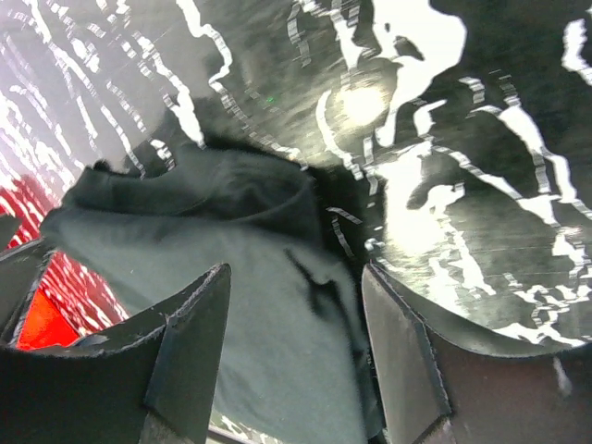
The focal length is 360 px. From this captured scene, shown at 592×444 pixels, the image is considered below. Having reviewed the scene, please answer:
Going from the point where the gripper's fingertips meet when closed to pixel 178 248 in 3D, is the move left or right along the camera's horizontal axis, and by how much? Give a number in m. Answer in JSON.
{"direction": "left", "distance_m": 0.064}

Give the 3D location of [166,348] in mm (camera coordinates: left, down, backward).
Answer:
(30, 27, -80)

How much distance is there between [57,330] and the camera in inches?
22.17

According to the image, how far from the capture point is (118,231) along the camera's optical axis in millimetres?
218

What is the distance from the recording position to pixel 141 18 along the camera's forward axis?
178 millimetres

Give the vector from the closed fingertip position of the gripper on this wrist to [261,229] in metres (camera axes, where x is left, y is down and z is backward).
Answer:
(0.016, -0.018, -0.022)

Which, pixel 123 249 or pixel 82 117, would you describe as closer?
pixel 123 249

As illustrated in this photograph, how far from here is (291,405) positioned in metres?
0.244

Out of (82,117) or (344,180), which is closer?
(344,180)

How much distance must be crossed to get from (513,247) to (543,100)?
0.191 ft

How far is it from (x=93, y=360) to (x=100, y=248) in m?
0.197

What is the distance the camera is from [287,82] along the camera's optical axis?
0.514 ft

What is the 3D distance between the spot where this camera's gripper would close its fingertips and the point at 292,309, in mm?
47

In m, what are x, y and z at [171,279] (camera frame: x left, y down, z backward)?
(0.077, 0.032, -0.218)

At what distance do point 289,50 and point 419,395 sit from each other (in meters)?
0.133

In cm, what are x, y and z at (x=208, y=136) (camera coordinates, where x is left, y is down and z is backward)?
(5.0, -4.9, -19.8)

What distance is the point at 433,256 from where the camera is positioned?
16.6 centimetres

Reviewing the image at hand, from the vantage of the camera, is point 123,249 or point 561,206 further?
point 123,249

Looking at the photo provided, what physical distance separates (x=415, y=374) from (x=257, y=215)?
109 millimetres

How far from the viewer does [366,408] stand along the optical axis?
21.9cm

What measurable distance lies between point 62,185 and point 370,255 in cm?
29.0

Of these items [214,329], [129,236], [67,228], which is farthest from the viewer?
[67,228]

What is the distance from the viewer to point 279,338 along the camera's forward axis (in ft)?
0.685

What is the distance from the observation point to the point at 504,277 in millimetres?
154

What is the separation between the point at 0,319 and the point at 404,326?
245 mm

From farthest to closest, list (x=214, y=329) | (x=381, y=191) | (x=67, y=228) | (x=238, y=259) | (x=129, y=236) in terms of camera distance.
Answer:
(x=67, y=228), (x=129, y=236), (x=238, y=259), (x=381, y=191), (x=214, y=329)

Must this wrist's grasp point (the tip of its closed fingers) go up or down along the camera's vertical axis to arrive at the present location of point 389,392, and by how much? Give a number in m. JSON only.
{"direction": "down", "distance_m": 0.032}
